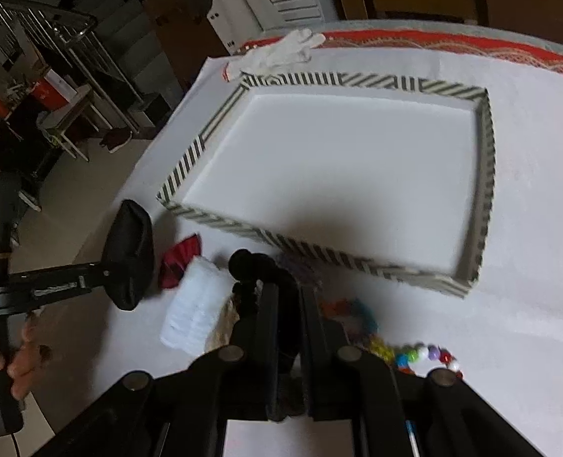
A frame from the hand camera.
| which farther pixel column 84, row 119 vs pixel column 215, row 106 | pixel column 84, row 119 |
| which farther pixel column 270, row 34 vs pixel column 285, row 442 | pixel column 270, row 34 |
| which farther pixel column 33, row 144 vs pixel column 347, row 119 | pixel column 33, row 144 |
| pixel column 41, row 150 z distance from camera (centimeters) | 249.9 |
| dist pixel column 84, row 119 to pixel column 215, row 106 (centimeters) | 293.0 |
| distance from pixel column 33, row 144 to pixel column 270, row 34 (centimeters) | 327.7 |
